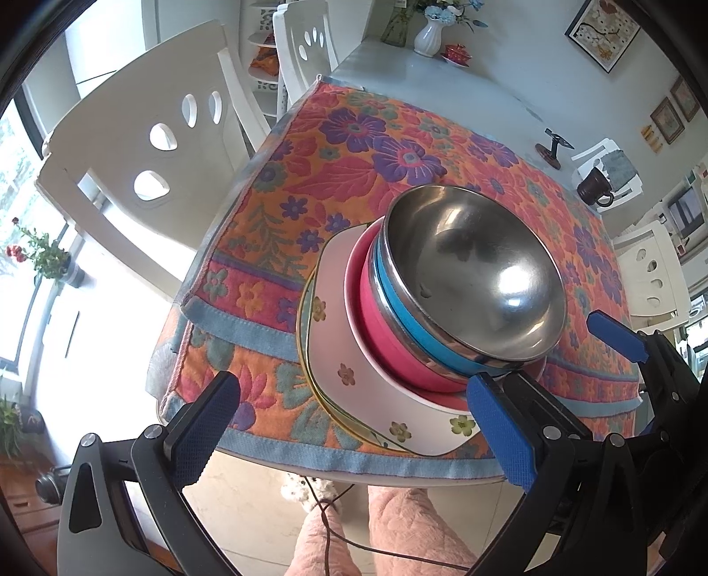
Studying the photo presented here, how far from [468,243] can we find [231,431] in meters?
0.22

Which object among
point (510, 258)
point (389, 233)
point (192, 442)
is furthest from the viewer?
point (510, 258)

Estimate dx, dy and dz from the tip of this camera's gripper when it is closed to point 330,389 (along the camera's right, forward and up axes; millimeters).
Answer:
(-13, 32, -23)

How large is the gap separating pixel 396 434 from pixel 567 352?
10.94 inches

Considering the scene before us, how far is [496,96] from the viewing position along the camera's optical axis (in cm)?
62.5

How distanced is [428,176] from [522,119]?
26.28 inches

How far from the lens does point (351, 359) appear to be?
0.578ft

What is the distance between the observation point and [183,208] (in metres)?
0.28

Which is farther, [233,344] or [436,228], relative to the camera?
[233,344]

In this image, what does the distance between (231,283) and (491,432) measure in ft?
0.70

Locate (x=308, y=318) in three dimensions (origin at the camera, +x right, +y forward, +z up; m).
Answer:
(-0.028, 0.178, -0.015)

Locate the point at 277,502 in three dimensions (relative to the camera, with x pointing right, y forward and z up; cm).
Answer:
(-25.0, 69.8, -69.2)

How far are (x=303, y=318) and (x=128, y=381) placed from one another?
1.05m

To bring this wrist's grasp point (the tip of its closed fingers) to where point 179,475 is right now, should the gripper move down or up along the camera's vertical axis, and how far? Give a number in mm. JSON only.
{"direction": "down", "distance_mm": 18}

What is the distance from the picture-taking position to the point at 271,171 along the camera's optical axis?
0.27 meters

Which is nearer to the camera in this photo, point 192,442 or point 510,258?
point 192,442

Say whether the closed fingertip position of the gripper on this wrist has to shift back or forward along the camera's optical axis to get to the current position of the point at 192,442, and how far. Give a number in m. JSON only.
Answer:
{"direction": "back", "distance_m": 0.064}

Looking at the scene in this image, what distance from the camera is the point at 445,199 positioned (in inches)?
6.17

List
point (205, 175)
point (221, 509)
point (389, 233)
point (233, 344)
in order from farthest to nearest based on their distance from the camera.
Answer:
point (221, 509) > point (205, 175) > point (233, 344) > point (389, 233)

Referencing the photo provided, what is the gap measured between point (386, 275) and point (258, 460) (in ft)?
0.59

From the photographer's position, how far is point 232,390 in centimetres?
9.8

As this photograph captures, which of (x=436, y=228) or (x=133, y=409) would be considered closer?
(x=436, y=228)

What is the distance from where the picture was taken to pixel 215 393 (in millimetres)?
87

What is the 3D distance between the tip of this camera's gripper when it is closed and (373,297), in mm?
36

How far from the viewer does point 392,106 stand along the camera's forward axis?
1.298ft

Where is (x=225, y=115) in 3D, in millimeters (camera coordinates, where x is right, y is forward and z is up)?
(-195, 319, 277)

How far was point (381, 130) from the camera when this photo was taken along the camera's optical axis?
0.35 meters
